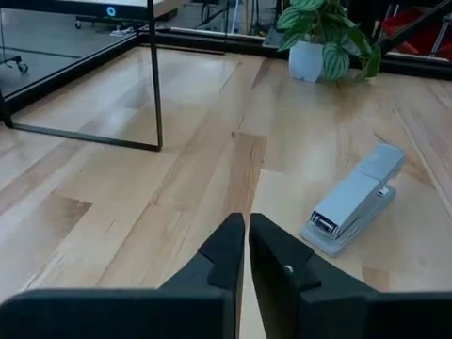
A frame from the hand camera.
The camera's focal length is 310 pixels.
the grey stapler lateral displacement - right: 10.6 centimeters
